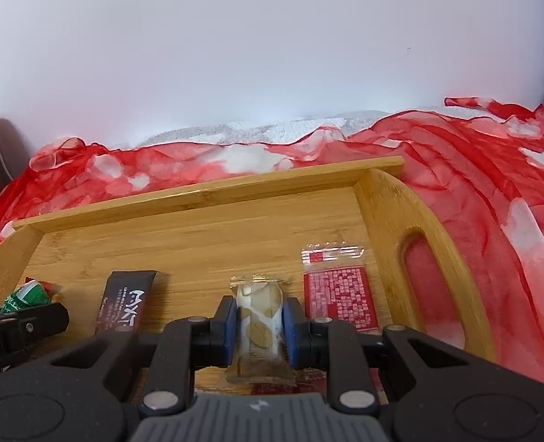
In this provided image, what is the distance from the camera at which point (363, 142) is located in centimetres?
30.3

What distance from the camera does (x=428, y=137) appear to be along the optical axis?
0.32 m

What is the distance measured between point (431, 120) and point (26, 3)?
613 mm

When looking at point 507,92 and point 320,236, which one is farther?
point 507,92

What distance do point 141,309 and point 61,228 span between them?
0.17 meters

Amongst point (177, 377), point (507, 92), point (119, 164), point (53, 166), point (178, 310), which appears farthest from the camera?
point (53, 166)

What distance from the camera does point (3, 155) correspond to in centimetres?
51.7

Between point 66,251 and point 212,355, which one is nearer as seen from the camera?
point 212,355

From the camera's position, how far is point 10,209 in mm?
400

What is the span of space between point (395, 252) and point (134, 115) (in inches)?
17.88

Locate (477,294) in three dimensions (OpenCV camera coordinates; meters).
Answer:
(0.096, 0.034, 0.133)

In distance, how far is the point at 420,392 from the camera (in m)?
0.06

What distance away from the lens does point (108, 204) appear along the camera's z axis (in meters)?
0.28

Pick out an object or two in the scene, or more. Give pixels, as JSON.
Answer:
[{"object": "cream snack packet", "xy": [260, 319]}]

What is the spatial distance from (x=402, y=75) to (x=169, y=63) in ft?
1.10

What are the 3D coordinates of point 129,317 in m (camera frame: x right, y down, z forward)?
(-0.082, 0.056, 0.176)

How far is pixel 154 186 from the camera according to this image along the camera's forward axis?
1.101 ft

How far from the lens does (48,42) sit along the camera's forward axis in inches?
15.36
